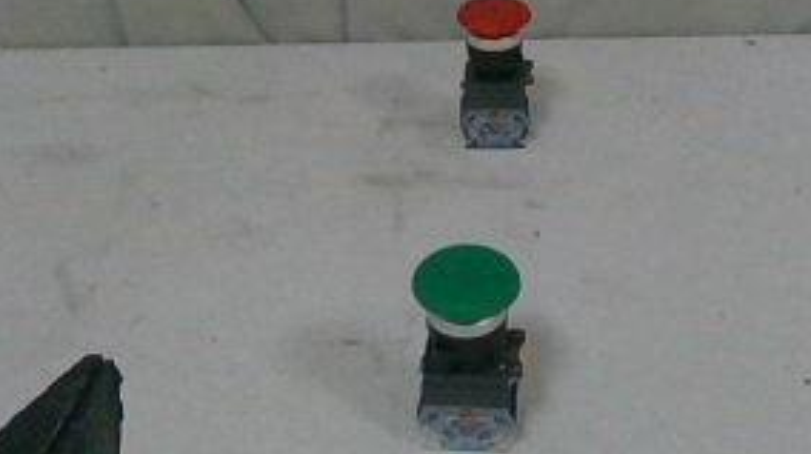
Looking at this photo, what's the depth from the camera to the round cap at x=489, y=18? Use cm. About 57.9 cm.
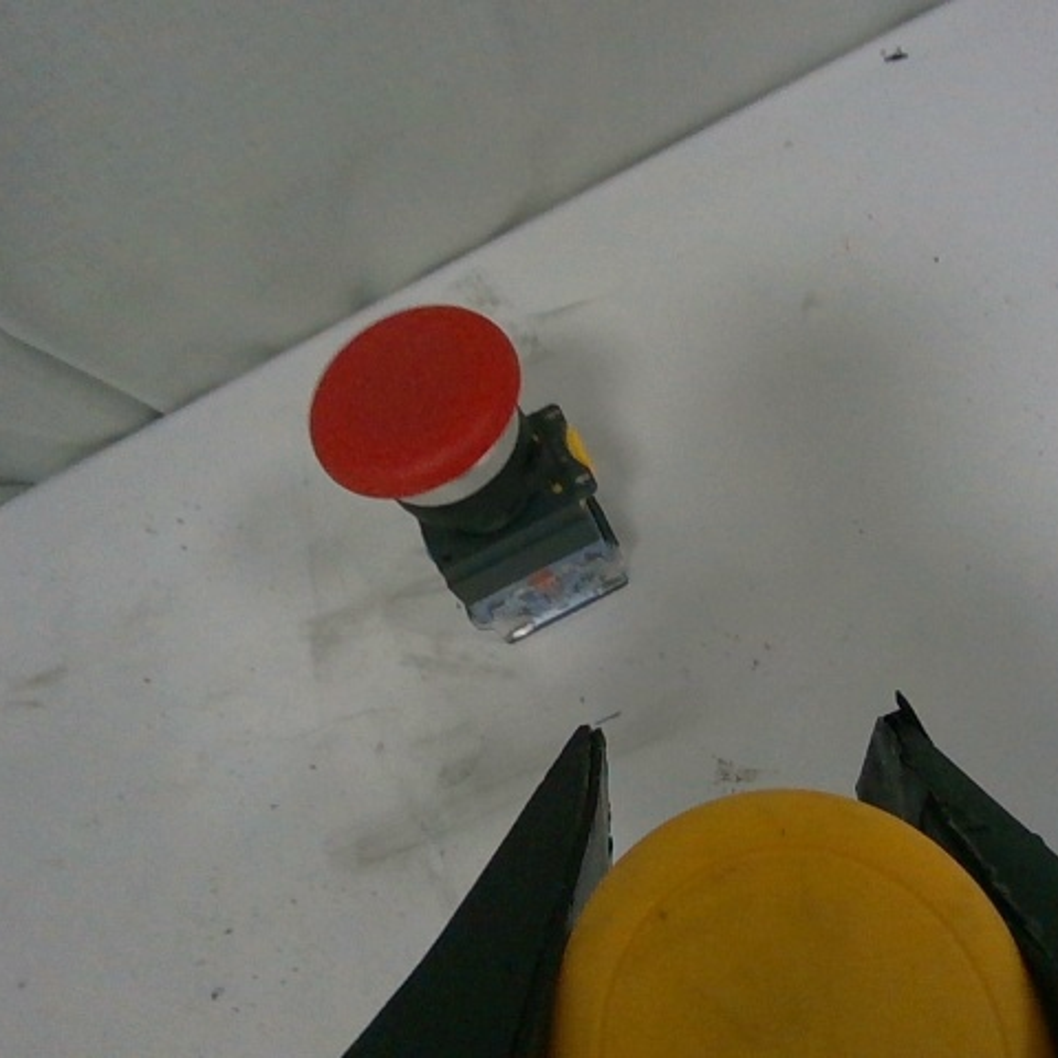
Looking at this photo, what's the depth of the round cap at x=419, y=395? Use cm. About 14.9 cm.
